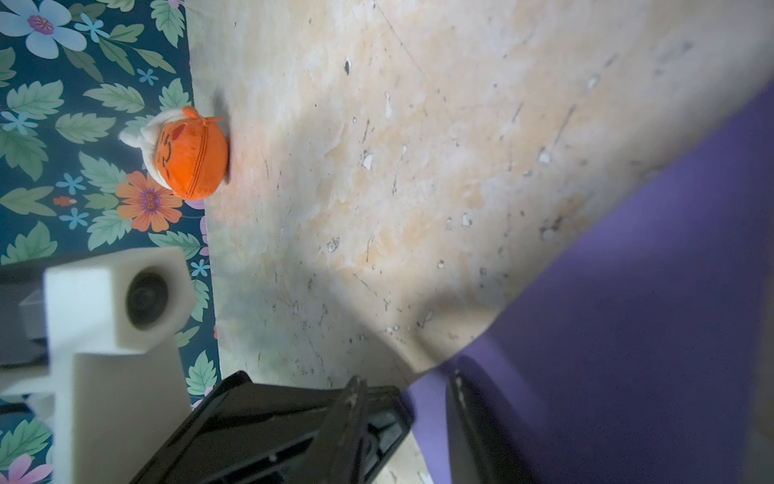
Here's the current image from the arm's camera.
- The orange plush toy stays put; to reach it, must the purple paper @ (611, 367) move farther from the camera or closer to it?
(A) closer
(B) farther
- (B) farther
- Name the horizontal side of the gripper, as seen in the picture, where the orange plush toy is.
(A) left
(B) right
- (A) left
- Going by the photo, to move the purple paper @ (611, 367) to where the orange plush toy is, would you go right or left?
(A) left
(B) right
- (A) left
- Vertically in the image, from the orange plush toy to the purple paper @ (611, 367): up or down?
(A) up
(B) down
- (B) down
